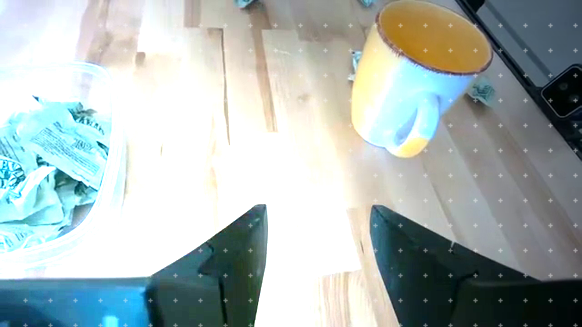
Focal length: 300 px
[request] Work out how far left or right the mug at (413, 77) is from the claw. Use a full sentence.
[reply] I need to move sideways to line up with the mug at (413, 77), and the move is 6.9 cm right.
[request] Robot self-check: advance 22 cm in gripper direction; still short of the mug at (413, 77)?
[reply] No.
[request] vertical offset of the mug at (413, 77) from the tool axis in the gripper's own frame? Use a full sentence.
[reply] For the arm to point straight at the mug at (413, 77), its up/down shift in the gripper's own frame is 4.4 cm up.
